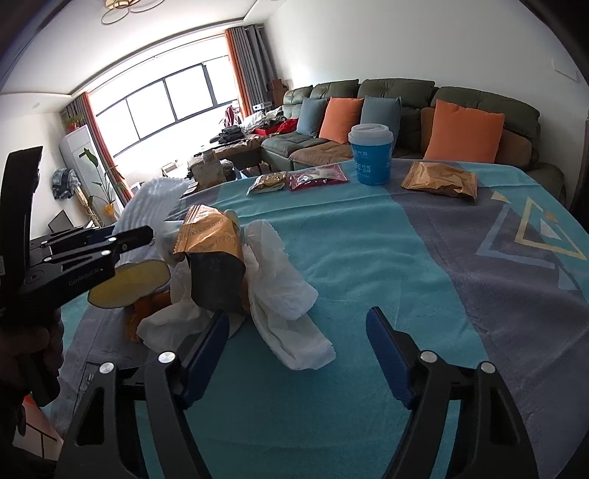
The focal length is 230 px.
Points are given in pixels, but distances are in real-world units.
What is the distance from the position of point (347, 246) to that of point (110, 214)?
362.1 centimetres

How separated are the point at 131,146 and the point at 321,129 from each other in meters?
4.439

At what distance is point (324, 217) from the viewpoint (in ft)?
0.797

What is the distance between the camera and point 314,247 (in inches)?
8.29

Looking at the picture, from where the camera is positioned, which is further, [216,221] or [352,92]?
[352,92]

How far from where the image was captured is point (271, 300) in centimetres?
13.0

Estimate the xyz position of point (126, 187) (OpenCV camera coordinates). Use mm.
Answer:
(-2786, -1118, 2809)

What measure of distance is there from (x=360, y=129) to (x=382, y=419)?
303mm

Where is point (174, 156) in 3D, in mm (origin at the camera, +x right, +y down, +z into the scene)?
(-2719, -2206, 4155)

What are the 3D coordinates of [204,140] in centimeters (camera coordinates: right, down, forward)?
(-204.1, -255.4, 428.2)

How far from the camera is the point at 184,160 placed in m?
4.295

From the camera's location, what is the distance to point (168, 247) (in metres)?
0.182

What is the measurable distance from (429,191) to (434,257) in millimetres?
121

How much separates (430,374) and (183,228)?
0.507 ft

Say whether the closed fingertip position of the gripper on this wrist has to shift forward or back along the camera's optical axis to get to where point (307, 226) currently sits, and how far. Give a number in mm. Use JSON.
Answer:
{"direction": "forward", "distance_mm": 109}

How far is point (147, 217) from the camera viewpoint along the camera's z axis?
172mm

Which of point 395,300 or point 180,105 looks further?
point 180,105

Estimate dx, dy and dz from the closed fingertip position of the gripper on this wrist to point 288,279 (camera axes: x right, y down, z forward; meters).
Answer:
(-0.006, -0.022, 0.008)

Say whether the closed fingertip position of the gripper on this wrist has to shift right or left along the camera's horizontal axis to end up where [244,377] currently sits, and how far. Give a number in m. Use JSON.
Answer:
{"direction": "left", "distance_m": 0.035}

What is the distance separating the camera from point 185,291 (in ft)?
0.500

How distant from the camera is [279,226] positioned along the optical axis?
0.249 metres

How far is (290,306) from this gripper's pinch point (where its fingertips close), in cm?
0.9

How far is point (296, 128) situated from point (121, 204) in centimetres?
296.1

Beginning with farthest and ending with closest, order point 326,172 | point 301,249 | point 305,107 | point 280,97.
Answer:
point 280,97, point 305,107, point 326,172, point 301,249

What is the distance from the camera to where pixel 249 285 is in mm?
131

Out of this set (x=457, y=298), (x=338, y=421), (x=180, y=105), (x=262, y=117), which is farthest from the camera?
(x=180, y=105)

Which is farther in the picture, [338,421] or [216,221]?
[216,221]
